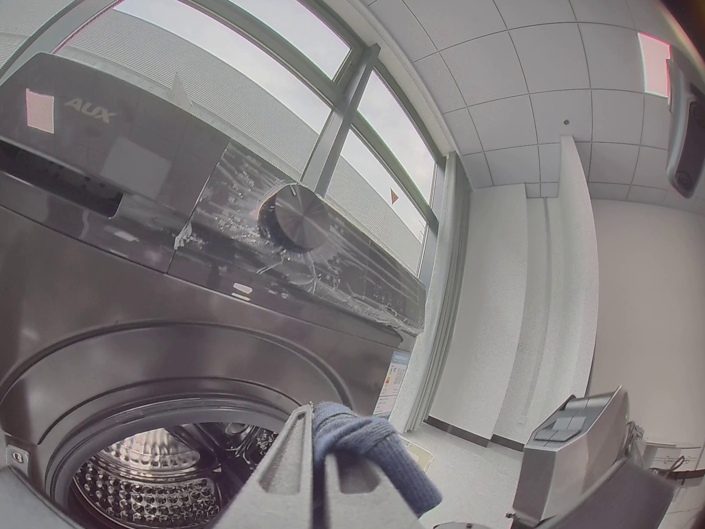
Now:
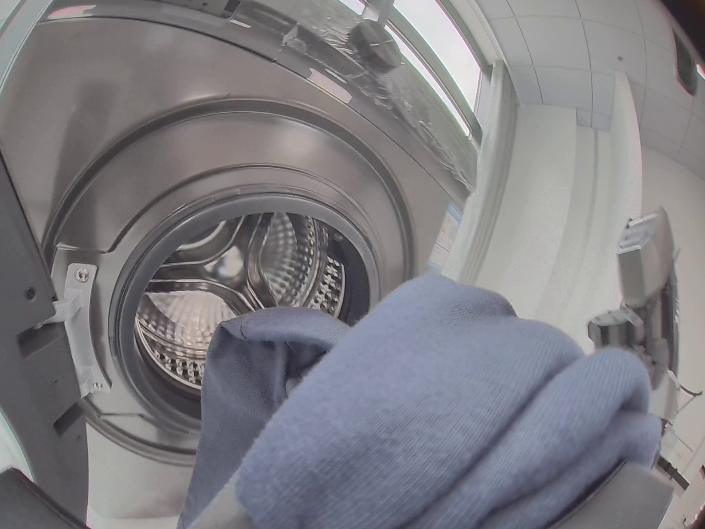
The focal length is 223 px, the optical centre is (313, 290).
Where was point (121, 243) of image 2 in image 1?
[45, 439]
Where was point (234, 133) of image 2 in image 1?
[133, 353]
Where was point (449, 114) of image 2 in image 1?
[390, 263]
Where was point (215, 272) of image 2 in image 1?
hidden
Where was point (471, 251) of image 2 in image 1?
[437, 341]
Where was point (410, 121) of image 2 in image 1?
[338, 298]
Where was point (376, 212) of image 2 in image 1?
[302, 394]
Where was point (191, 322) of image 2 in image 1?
[134, 448]
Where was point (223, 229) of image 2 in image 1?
hidden
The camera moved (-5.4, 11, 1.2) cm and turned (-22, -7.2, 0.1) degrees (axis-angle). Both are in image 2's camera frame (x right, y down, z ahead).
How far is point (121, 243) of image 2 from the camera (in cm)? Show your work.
In image 1: (45, 439)
Lens distortion: too large to triangulate
Depth: about 13.2 cm
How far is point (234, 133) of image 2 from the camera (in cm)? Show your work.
In image 1: (133, 353)
Lens distortion: too large to triangulate
Depth: about 14.3 cm
